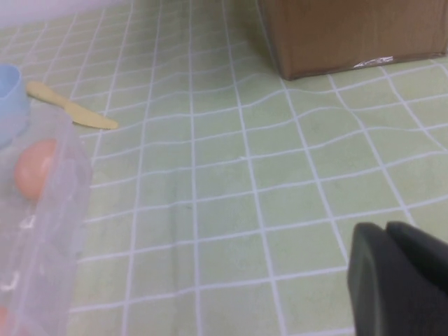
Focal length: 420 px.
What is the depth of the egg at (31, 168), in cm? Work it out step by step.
True span ≈ 4.7 cm
Endpoints: (23, 195), (41, 140)
Apparent span = sqrt((41 - 23)^2 + (195 - 140)^2) = 58 px
Distance from the camera = focal length * true span / apparent span = 420 * 4.7 / 58 = 34.0 cm
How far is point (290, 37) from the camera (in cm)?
40.2
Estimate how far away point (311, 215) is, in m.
0.30
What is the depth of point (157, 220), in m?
0.32
